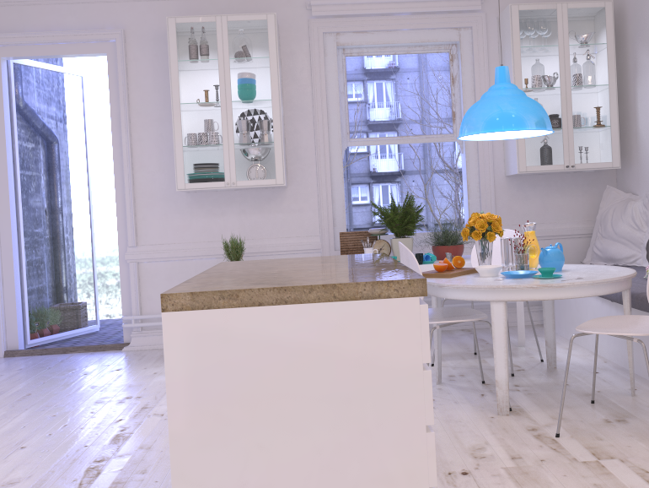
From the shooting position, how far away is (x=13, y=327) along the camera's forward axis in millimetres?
6172

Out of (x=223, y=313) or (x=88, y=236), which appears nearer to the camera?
(x=223, y=313)

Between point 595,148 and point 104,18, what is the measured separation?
4.01m

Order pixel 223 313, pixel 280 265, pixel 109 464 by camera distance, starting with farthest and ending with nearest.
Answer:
pixel 109 464, pixel 280 265, pixel 223 313

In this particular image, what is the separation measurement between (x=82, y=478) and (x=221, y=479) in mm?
1477

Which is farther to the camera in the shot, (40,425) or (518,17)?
(518,17)

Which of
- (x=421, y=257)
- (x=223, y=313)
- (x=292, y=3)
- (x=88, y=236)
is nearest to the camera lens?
(x=223, y=313)

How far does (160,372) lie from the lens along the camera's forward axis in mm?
5118

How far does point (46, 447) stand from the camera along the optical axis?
3.57 meters

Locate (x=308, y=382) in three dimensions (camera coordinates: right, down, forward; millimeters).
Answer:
(-40, 342, 1858)

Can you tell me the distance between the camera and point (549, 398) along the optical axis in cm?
382

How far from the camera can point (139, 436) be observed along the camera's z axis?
12.0 feet

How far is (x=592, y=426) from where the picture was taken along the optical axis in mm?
3301

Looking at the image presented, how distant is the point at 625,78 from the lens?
19.1ft

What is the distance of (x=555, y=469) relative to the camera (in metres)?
2.82

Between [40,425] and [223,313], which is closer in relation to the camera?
[223,313]

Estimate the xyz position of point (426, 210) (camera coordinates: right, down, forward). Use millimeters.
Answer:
(1306, -424, 9456)

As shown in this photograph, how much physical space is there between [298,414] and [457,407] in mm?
2084

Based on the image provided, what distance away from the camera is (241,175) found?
18.7 feet

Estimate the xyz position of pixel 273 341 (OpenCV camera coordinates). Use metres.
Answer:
(-0.12, 0.24, 1.85)

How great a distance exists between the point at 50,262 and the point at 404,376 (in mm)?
5427

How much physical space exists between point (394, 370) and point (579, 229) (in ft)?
15.4

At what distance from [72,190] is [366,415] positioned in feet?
18.5
